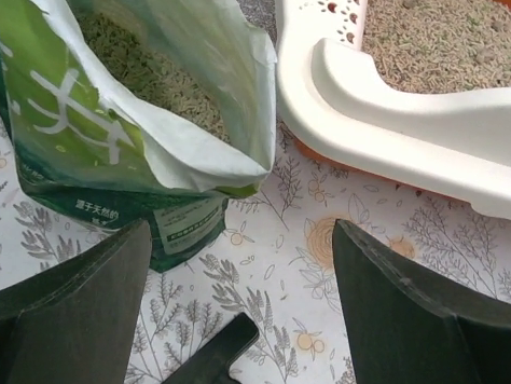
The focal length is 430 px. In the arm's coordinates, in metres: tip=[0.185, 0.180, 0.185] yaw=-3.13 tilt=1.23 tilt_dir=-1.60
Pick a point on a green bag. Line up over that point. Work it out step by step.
Green bag: pixel (107, 159)
Spot straight below the gripper: (213, 282)
Gap right in the image ≈ -0.045 m
Gap up in the image ≈ 0.018 m
Image right, in the arm's axes = (cos(yaw), sin(yaw)) = (cos(-3.13), sin(-3.13)) = (-1.000, -0.012)
Image up, in the arm's axes = (-sin(yaw), cos(yaw)) = (0.012, -1.000)
Move = gap right × image right + gap up × image up = -0.045 × (-1.000, -0.012) + 0.018 × (0.012, -1.000) = (0.045, -0.017) m
Target = tip + move = (0.185, 0.180) + (0.045, -0.017) = (0.230, 0.163) m
Distance to move = √(0.045² + (-0.017)²) = 0.048 m
Lined up before the move (within 0.02 m)? 0.048 ≥ 0.02, so no
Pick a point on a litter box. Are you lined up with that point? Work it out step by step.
Litter box: pixel (501, 149)
Spot straight below the gripper: (213, 282)
Gap right in the image ≈ 0.153 m
Gap up in the image ≈ 0.062 m
Image right, in the arm's axes = (cos(yaw), sin(yaw)) = (cos(-3.13), sin(-3.13)) = (-1.000, -0.012)
Image up, in the arm's axes = (-sin(yaw), cos(yaw)) = (0.012, -1.000)
Move = gap right × image right + gap up × image up = 0.153 × (-1.000, -0.012) + 0.062 × (0.012, -1.000) = (-0.152, -0.064) m
Target = tip + move = (0.185, 0.180) + (-0.152, -0.064) = (0.033, 0.116) m
Distance to move = √((-0.152)² + (-0.064)²) = 0.165 m
Lined up (within 0.02 m)? 0.165 ≥ 0.02, so no
